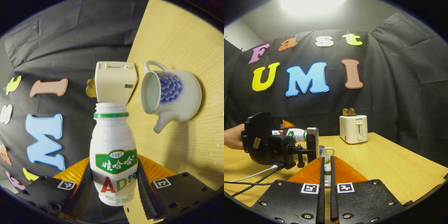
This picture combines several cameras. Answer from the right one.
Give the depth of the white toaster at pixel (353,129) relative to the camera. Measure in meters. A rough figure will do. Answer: 0.48 meters
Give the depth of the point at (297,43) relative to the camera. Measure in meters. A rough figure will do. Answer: 0.77 meters
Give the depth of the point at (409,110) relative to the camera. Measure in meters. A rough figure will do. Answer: 0.54 meters
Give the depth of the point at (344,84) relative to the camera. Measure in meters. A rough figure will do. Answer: 0.74 meters
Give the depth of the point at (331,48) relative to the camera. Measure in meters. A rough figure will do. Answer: 0.76 meters
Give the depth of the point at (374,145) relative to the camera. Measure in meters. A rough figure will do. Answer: 0.42 meters
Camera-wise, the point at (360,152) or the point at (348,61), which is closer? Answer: The point at (360,152)
